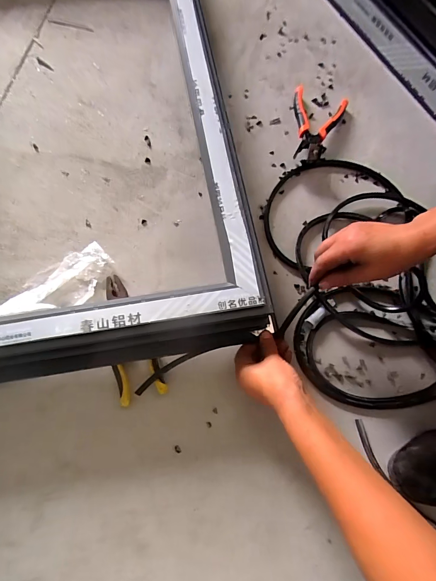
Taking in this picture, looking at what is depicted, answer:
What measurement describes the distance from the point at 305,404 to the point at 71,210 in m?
0.459

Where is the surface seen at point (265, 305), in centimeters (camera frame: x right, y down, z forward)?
(5.5, 2.1, 39.9)

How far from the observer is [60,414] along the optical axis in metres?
0.424

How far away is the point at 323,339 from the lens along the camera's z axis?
0.497 metres

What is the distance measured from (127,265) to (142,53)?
424 mm

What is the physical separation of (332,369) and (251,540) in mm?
258

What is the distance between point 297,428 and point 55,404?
0.328 m

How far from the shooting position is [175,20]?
55.9 cm

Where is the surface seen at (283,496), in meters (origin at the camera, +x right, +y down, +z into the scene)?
(0.087, 0.283, 0.423)

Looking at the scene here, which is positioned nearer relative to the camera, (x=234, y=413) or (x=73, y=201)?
(x=234, y=413)

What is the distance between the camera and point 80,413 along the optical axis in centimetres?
42.7

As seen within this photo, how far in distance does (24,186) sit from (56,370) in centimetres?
31.7

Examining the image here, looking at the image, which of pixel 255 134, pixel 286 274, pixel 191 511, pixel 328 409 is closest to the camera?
pixel 191 511

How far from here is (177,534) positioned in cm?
39.0

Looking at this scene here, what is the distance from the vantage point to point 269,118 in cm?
62.6

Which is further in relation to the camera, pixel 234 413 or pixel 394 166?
pixel 394 166

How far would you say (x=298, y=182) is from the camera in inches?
23.02

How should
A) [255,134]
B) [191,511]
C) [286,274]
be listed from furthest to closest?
[255,134], [286,274], [191,511]

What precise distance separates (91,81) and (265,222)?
1.373 ft

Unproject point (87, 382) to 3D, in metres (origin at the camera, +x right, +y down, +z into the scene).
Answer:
(-0.188, 0.133, 0.431)

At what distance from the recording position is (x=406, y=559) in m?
0.237

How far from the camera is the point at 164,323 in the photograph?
38.3 centimetres

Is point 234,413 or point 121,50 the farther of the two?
point 121,50
